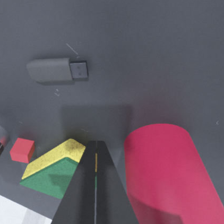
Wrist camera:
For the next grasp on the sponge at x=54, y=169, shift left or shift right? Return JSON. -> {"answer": "left"}
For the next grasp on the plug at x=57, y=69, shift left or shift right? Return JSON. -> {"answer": "left"}
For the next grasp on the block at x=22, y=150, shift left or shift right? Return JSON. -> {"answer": "left"}
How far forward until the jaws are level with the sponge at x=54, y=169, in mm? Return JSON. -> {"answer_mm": 20}
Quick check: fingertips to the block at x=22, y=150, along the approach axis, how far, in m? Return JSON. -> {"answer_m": 0.037}
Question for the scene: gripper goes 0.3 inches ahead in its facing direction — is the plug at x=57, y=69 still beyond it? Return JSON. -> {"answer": true}
